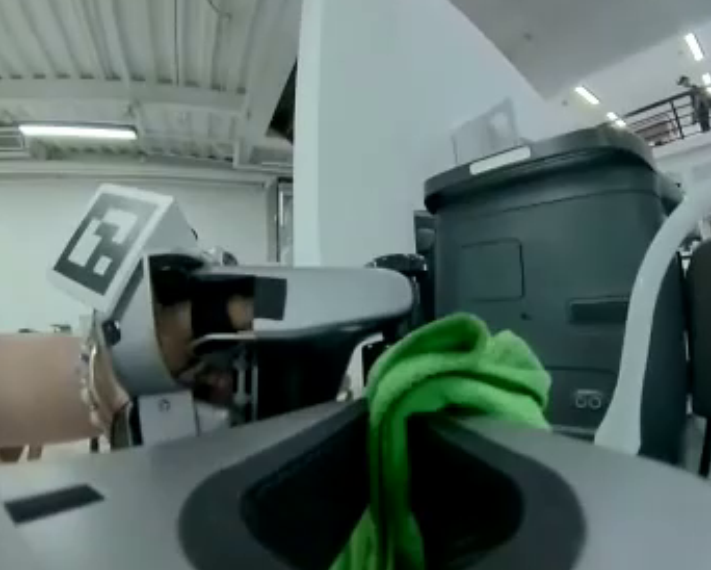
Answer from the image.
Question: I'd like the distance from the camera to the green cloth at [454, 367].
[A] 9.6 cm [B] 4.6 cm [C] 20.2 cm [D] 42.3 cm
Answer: A

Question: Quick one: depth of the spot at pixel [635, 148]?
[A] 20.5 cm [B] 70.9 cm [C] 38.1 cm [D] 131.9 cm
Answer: C

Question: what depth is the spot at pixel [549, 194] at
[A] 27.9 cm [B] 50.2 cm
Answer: B

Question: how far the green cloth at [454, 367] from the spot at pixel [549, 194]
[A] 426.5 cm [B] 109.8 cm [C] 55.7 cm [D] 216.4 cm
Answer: C

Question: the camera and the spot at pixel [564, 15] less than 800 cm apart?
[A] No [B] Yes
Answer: B

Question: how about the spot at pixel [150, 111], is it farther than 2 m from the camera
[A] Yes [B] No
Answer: A

